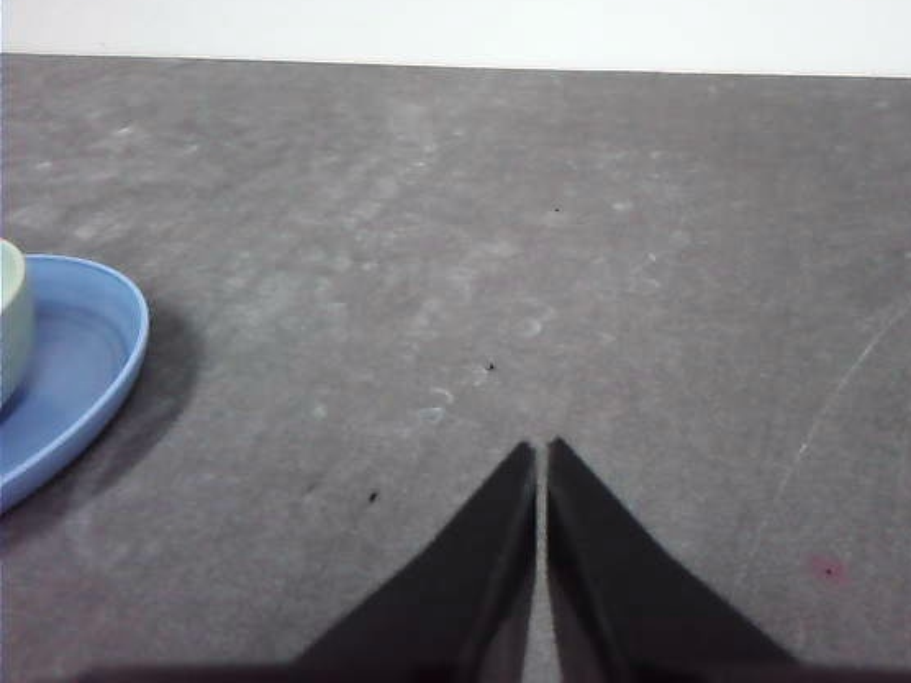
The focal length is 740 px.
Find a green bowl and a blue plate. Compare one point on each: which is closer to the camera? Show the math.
Green bowl: at (17, 315), depth ≈ 28.1 cm
Blue plate: at (92, 313), depth ≈ 35.8 cm
Depths: 28.1 < 35.8
Answer: green bowl
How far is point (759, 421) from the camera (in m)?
0.301
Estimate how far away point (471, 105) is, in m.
0.631
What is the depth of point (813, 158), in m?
0.519
